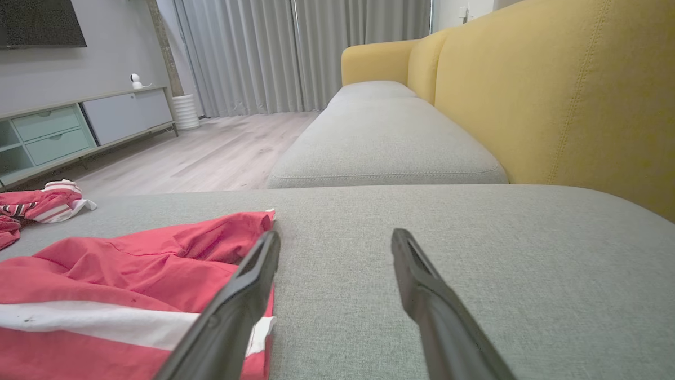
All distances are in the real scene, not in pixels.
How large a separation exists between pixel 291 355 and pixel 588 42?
2.025 ft

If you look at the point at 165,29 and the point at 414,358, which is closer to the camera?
the point at 414,358

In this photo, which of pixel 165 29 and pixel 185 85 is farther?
pixel 185 85

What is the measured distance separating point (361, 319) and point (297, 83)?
12.549 ft

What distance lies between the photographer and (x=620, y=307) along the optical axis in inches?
7.88

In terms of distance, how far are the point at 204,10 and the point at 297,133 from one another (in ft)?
7.38

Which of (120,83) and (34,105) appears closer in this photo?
(34,105)

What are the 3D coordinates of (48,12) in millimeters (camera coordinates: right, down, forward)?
(-2109, -1305, 1959)

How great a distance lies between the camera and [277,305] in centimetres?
22.0

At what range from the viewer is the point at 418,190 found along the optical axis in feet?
1.41

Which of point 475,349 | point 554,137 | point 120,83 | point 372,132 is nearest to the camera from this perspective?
point 475,349

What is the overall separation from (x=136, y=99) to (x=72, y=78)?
48.2 centimetres

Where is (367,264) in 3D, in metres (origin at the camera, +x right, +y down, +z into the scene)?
(0.028, 0.071, 0.259)

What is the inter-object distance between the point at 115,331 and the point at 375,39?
378.2cm

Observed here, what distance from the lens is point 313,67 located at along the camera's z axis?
3.60 metres

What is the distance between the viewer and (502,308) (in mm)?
206

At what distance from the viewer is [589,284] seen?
0.22 meters

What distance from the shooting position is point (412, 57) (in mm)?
2319

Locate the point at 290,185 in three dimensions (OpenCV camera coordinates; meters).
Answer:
(-0.108, -0.010, 0.636)

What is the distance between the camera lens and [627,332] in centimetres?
18.1

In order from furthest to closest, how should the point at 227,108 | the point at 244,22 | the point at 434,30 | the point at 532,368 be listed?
the point at 227,108 → the point at 244,22 → the point at 434,30 → the point at 532,368

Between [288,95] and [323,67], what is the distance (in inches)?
21.93

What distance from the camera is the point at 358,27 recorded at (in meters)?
3.40
